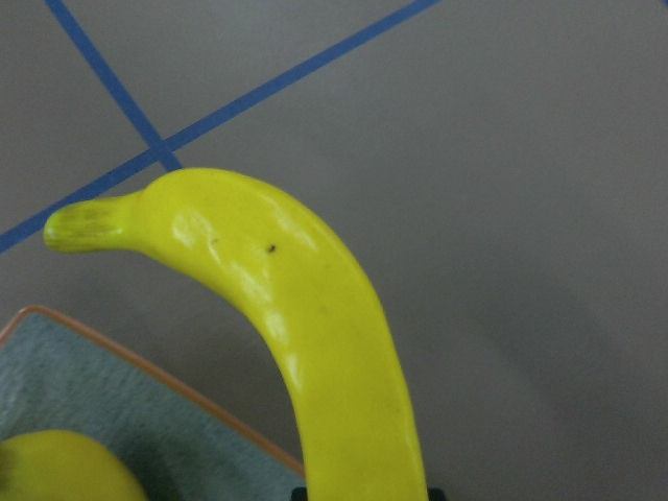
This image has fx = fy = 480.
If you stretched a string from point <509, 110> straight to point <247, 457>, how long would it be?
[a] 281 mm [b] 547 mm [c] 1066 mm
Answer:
[a]
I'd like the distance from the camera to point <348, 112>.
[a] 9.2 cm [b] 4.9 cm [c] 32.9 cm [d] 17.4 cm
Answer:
[c]
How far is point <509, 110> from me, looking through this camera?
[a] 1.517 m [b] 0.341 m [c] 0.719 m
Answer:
[b]
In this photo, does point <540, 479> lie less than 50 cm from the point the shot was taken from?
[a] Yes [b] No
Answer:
[a]
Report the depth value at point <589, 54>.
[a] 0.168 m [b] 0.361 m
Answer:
[b]
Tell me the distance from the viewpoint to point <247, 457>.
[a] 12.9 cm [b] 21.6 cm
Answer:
[b]
